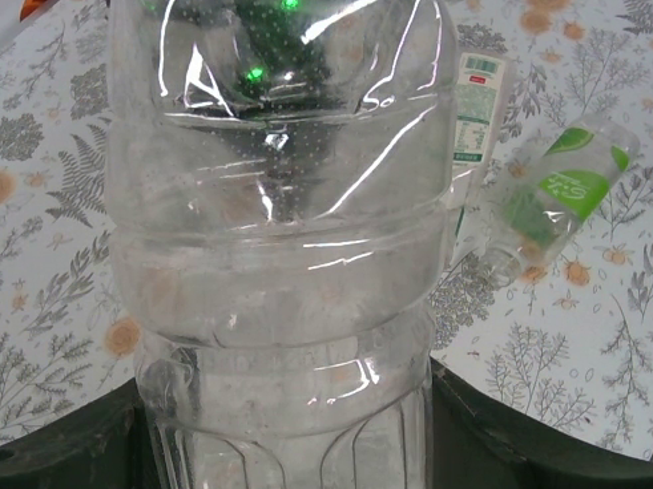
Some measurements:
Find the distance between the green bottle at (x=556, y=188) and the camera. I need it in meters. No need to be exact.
0.38 m

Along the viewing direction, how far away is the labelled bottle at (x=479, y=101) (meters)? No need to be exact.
0.41 m

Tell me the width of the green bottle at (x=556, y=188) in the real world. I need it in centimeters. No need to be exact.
5 cm

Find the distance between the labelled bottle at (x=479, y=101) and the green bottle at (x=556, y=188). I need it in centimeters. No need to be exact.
9 cm

